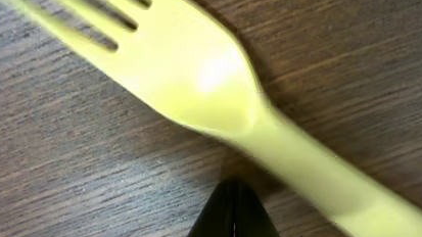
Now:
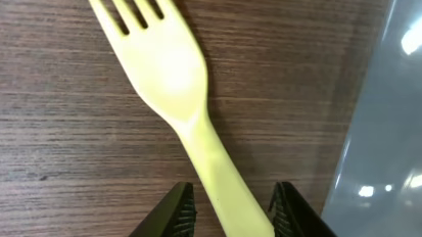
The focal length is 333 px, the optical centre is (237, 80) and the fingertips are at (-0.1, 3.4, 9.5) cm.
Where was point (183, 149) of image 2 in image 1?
[254, 163]
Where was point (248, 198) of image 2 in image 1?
[377, 191]
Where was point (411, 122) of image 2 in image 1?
out of view
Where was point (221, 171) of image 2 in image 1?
[317, 175]
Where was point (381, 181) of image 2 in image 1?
out of view
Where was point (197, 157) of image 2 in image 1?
[279, 168]
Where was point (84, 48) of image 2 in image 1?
[81, 87]
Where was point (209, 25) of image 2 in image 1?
out of view
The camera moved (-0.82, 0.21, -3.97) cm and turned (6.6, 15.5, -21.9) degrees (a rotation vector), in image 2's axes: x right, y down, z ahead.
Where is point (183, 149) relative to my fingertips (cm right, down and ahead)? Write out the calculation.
Match in image 1: (254, 163)
Lens distortion: small
With the camera's turn undone = (254, 163) rotated by (-6.6, -15.5, 21.9) degrees = (121, 191)
Parallax in x = 121 - 183 = -62 px
Pixels from centre = 121 - 237 = -116 px
Depth = (focal length · move right - pixels from centre · move ahead) / parallax = (333 · (-0.82) - (-116) · (-3.97)) / (-62) = (-273.06 - 460.52) / (-62) = -733.58 / (-62) = 11.8 cm
Right of the camera = (x - centre x) · depth / focal length = (183 - 237) · 11.8 / 333 = -1.9 cm
Down from the camera = (y - centre y) · depth / focal length = (149 - 80) · 11.8 / 333 = 2.4 cm
From the fingertips = (right, down, depth) - fingertips = (-1.9, 2.4, 11.8) - (-0.1, 3.4, 9.5) = (-1.8, -1.0, 2.3) cm
Between the fingers? no
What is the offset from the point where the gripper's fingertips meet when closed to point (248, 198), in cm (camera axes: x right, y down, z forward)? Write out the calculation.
Match in image 1: (377, 191)
Lens distortion: small
With the camera's turn undone = (377, 191) rotated by (-6.6, -15.5, 21.9) degrees = (229, 255)
Parallax in y = 255 - 198 = 57 px
Pixels from centre = 255 - 80 = 175 px
Depth = (focal length · move down - pixels from centre · move ahead) / parallax = (333 · 0.21 - 175 · (-3.97)) / 57 = (69.93 - (-694.75)) / 57 = 764.68 / 57 = 13.4 cm
Right of the camera = (x - centre x) · depth / focal length = (248 - 237) · 13.4 / 333 = 0.4 cm
Down from the camera = (y - centre y) · depth / focal length = (198 - 80) · 13.4 / 333 = 4.7 cm
From the fingertips = (right, down, depth) - fingertips = (0.4, 4.7, 13.4) - (-0.1, 3.4, 9.5) = (0.5, 1.3, 3.9) cm
Between the fingers? no
